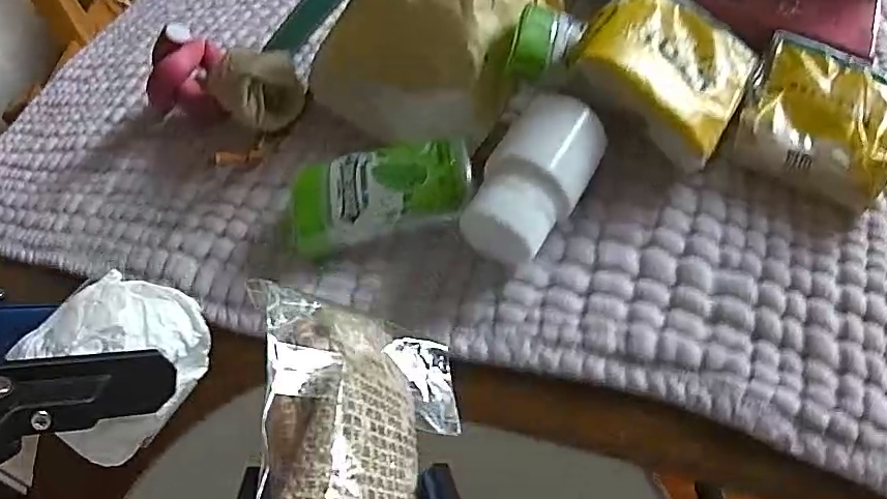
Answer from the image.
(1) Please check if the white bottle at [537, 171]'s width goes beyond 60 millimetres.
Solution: no
